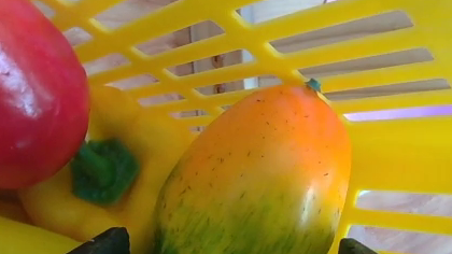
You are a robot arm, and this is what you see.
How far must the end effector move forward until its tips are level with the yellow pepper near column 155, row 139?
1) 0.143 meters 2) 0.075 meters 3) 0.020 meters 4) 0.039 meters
4) 0.039 meters
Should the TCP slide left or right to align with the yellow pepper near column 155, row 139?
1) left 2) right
1) left
